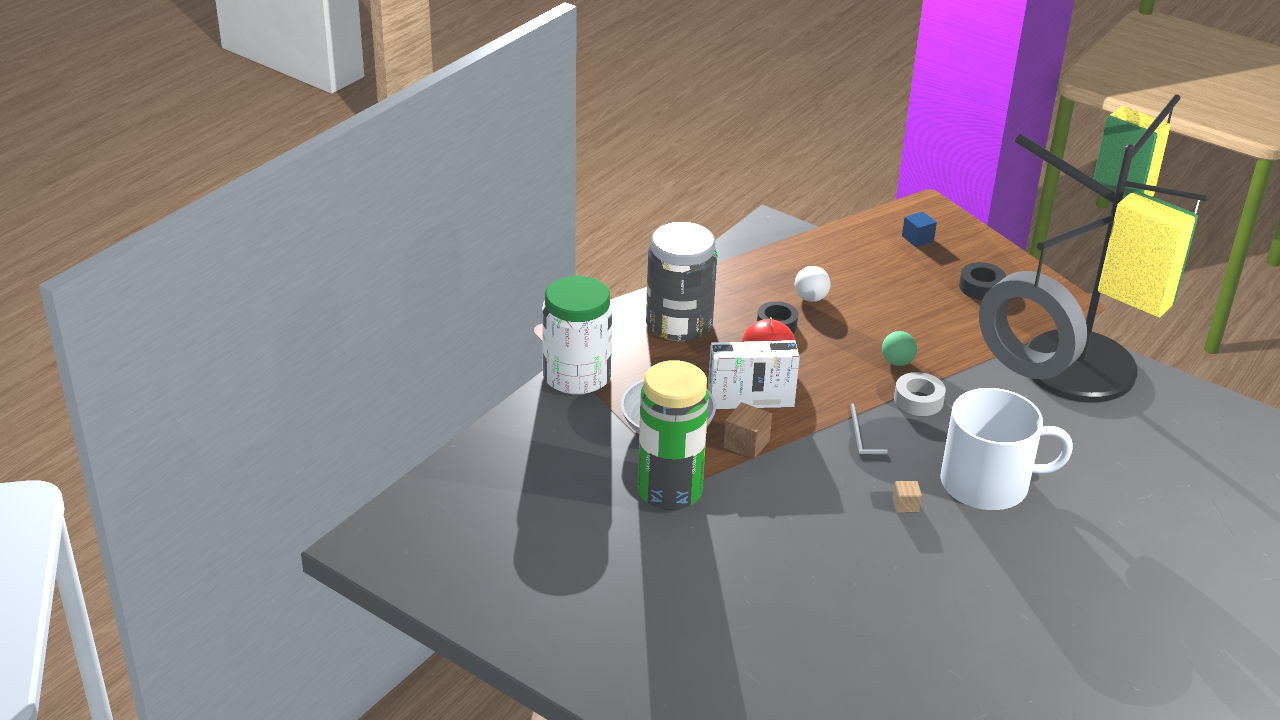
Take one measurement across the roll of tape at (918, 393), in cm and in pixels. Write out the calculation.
Physical span ≈ 5.3 cm
Edge pixels: (895, 390), (943, 398)
Span in pixels = √((943 − 895)² + (398 − 390)²) = 49 px
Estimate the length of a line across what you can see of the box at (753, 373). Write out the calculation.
Physical span ≈ 7.5 cm
Edge pixels: (753, 341), (754, 406)
Span in pixels = √((754 − 753)² + (406 − 341)²) = 65 px
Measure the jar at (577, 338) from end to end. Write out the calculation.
Physical span ≈ 13.0 cm
Edge pixels: (577, 276), (577, 394)
Span in pixels = 394 − 276 = 118 px
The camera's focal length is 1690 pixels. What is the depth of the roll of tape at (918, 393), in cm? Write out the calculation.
Depth = focal length × physical span ÷ span in pixels = 1690 × 5.3 ÷ 49 = 182.8 cm
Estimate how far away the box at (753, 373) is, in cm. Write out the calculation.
Depth = focal length × physical span ÷ span in pixels = 1690 × 7.5 ÷ 65 = 195.0 cm
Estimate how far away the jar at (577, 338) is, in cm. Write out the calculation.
Depth = focal length × physical span ÷ span in pixels = 1690 × 13.0 ÷ 118 = 186.2 cm
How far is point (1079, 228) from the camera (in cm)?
174.3
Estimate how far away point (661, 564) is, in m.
1.661
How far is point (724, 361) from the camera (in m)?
1.817
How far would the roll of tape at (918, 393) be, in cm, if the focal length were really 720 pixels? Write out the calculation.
Depth = focal length × physical span ÷ span in pixels = 720 × 5.3 ÷ 49 = 77.9 cm
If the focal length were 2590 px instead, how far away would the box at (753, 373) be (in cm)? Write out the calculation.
Depth = focal length × physical span ÷ span in pixels = 2590 × 7.5 ÷ 65 = 298.8 cm
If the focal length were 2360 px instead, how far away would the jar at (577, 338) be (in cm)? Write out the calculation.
Depth = focal length × physical span ÷ span in pixels = 2360 × 13.0 ÷ 118 = 260.0 cm
